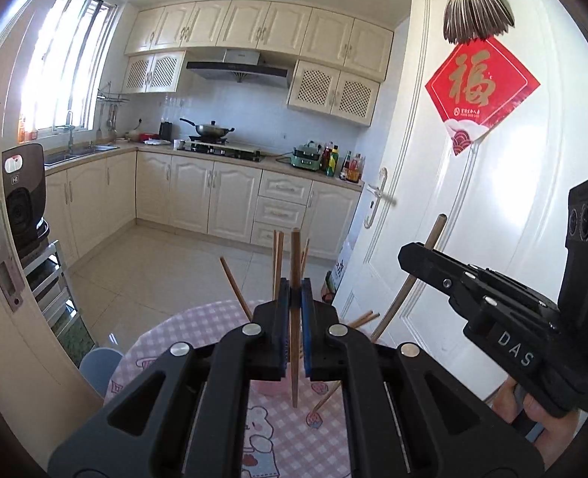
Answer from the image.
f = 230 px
line length the point at (172,334) to the point at (152,130) (metres):
2.53
real distance the point at (346,141) to the point at (278,38) (metres):
1.20
camera depth of the point at (114,250) (metres):
1.49
the point at (172,334) depth from viewpoint (metres):
0.36
further back: the point at (346,141) or the point at (286,312):
point at (346,141)
the point at (152,130) range from camera (metres):
2.01
